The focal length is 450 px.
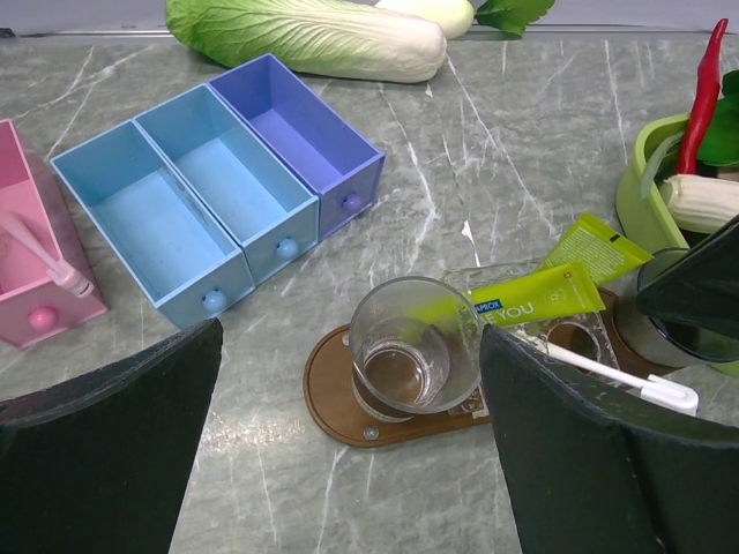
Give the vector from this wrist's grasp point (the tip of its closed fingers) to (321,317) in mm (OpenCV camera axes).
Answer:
(-36, 17, 259)

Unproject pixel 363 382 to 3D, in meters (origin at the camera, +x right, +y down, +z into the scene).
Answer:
(-0.003, 0.065, 0.285)

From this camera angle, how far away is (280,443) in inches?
14.17

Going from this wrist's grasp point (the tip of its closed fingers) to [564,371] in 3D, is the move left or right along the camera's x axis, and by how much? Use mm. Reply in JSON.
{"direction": "right", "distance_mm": 50}

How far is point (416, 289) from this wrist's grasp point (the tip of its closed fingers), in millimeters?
141

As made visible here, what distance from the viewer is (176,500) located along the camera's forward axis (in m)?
0.12

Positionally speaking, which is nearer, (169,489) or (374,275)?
(169,489)

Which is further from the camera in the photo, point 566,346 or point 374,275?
point 374,275

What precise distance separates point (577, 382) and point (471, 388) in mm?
167

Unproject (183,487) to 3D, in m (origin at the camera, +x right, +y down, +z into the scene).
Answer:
(-0.050, 0.056, 0.120)

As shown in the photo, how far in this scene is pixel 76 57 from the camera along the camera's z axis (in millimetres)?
510

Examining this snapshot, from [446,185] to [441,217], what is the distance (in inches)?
1.67

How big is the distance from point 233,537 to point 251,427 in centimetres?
7.8

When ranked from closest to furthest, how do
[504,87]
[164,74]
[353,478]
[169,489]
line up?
[169,489]
[353,478]
[164,74]
[504,87]

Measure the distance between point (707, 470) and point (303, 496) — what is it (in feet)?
1.12

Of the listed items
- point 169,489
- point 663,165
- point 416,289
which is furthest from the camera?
point 663,165

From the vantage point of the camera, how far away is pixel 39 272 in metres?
0.39

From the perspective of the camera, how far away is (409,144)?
50.4 centimetres

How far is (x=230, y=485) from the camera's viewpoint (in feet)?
1.13

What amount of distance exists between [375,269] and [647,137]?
11.56 inches

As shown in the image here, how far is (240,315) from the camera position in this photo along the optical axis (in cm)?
40.2

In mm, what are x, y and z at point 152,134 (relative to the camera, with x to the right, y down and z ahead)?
(-198, -134, 414)

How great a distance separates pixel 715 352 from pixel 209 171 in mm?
452

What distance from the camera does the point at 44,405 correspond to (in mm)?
78

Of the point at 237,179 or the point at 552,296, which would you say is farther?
the point at 237,179

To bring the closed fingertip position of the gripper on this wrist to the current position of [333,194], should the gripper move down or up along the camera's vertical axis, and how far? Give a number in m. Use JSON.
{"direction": "up", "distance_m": 0.091}

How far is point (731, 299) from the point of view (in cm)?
21.7
